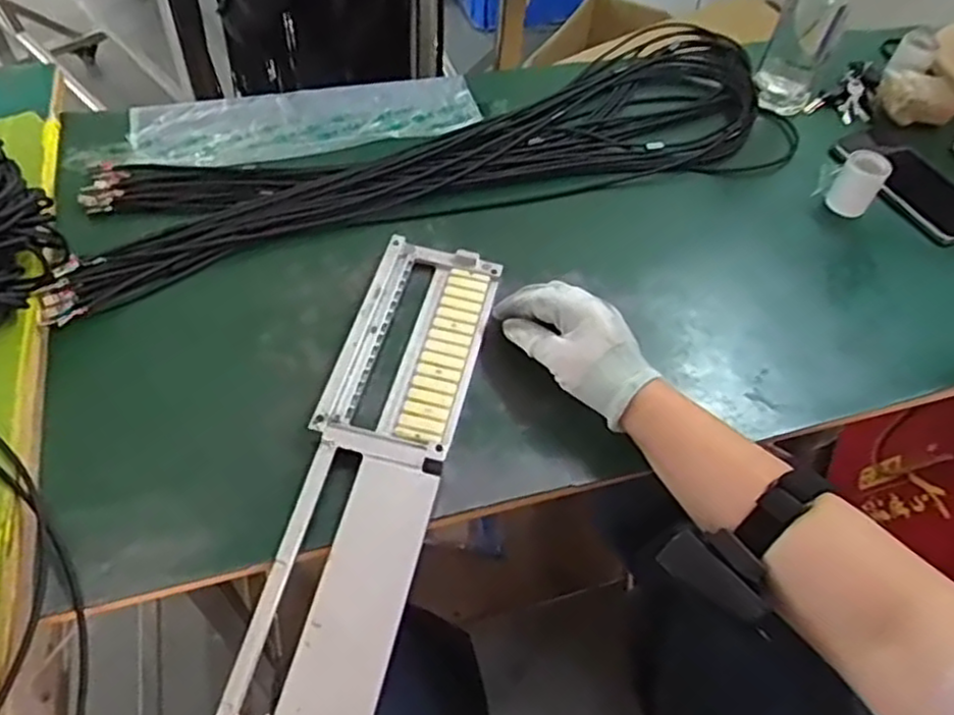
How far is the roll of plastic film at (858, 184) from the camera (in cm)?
71.6
